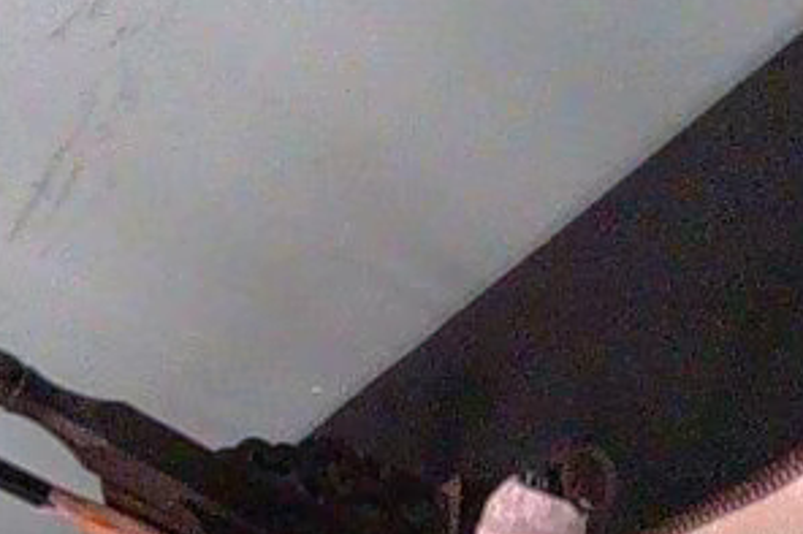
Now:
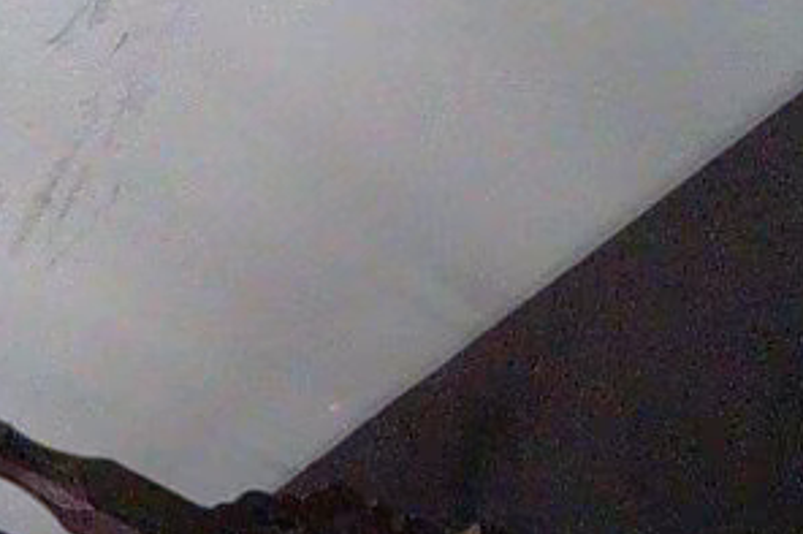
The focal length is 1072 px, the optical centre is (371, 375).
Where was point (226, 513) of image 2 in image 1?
[229, 456]
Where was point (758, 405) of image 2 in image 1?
[712, 356]
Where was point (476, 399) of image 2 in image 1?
[452, 372]
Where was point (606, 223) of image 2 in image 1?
[571, 205]
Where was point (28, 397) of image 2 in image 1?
hidden
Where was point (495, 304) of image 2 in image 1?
[468, 285]
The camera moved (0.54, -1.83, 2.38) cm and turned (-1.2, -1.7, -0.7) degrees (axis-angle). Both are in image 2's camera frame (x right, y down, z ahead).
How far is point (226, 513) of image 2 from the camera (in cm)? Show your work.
Match in image 1: (229, 456)
Lens distortion: small
Corrected for the turn = (229, 456) rotated by (1.2, 1.7, 0.7) degrees = (261, 432)
Shift in y = 432 - 513 = -81 px
Pixels from centre = 432 - 375 = 57 px
Depth = (focal length * move down - pixels from centre * move ahead) / shift = (1072 * (-1.83) - 57 * 2.38) / (-81) = (-1961.76 - 135.66) / (-81) = -2097.42 / (-81) = 25.9 cm
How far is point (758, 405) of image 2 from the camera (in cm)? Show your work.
Match in image 1: (712, 356)
Lens distortion: small
Corrected for the turn = (712, 356) rotated by (1.2, 1.7, 0.7) degrees = (748, 338)
Shift in y = 338 - 405 = -67 px
Pixels from centre = 338 - 375 = -37 px
Depth = (focal length * move down - pixels from centre * move ahead) / shift = (1072 * (-1.83) - (-37) * 2.38) / (-67) = (-1961.76 - (-88.06)) / (-67) = -1873.7 / (-67) = 28.0 cm
